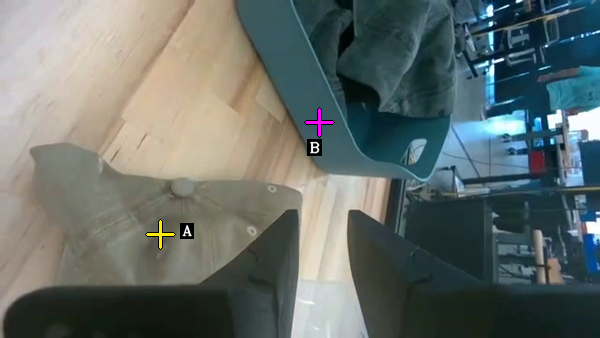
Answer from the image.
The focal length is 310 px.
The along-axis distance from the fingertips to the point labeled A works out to 2.2 inches.
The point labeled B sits 8.4 inches from the gripper's fingertips.
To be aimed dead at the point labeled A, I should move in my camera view down.
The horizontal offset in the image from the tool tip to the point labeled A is 3.6 inches to the left.
